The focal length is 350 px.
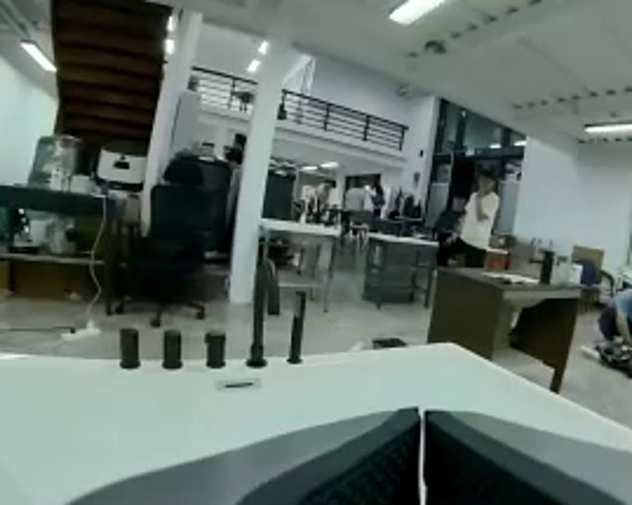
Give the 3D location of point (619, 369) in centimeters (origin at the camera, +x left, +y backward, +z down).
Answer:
(-255.9, -228.7, 109.7)

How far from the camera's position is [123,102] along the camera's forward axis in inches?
166.20

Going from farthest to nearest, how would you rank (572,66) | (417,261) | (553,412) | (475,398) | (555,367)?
(417,261) > (572,66) > (555,367) > (475,398) > (553,412)

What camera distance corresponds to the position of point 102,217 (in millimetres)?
2673

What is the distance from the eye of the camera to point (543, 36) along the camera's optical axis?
8.238 feet

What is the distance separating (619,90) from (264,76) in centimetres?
401.4

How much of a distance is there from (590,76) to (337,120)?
4.235 metres

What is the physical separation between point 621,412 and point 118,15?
5637 mm

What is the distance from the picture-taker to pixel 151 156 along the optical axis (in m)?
3.350

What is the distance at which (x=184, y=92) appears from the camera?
4.583 meters

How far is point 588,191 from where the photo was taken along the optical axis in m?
4.558

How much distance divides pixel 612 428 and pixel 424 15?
349.1 cm

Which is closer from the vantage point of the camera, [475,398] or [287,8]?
[475,398]

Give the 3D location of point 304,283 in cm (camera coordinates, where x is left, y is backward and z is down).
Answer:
(12.3, -365.9, 30.9)

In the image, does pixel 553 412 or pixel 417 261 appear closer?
pixel 553 412

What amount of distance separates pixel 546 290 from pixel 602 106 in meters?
3.466

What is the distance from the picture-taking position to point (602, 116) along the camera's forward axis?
3.566 metres

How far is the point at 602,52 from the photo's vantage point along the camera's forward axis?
2364mm

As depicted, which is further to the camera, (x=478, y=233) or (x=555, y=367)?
(x=478, y=233)

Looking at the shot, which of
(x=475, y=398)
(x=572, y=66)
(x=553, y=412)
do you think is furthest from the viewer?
(x=572, y=66)

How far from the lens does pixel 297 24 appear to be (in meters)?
3.294

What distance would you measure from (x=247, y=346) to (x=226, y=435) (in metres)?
1.852

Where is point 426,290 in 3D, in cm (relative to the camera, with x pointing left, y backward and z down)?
(-137.3, -432.2, 49.0)
